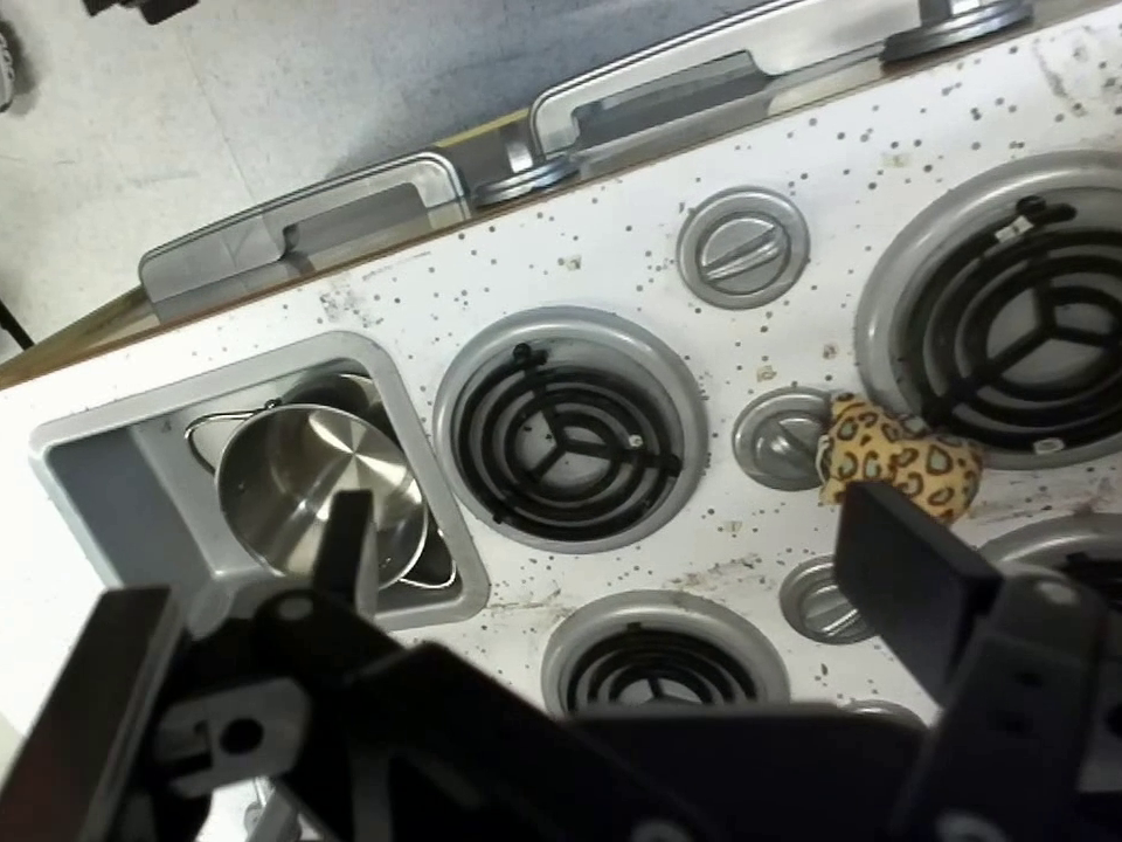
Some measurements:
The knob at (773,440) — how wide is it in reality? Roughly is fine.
About 4 centimeters
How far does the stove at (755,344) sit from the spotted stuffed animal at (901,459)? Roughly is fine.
About 8 centimeters
